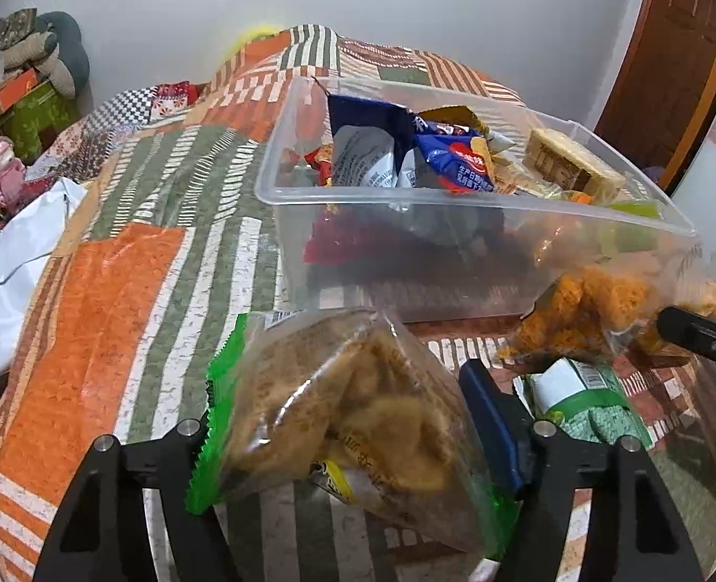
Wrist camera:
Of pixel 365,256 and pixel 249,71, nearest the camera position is pixel 365,256.
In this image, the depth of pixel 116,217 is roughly 183mm.
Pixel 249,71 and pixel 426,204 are 535mm apart.
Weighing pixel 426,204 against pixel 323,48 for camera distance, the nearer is pixel 426,204.
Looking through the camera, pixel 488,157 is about 114mm away.
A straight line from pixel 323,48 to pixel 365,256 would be 547mm long.
